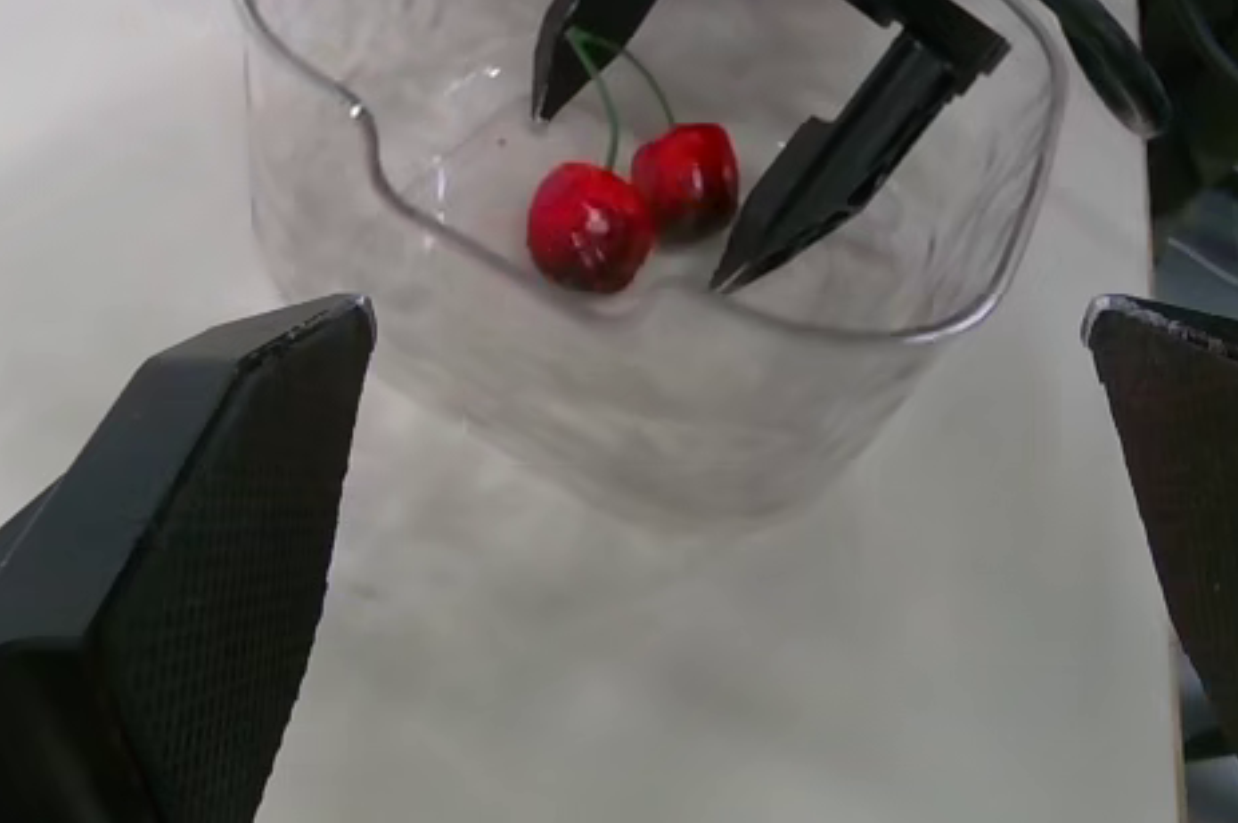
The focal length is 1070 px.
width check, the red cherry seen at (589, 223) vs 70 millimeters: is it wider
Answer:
No.
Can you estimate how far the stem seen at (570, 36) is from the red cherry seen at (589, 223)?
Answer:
Approx. 59 millimeters.
